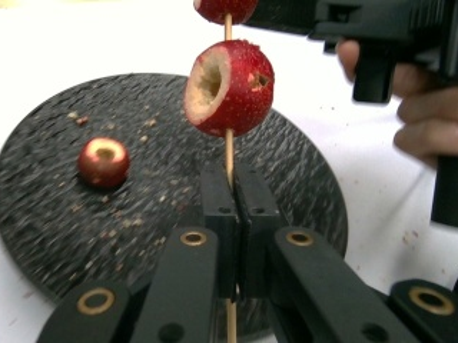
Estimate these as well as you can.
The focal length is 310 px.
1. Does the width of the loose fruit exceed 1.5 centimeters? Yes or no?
yes
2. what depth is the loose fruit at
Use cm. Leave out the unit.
17.4
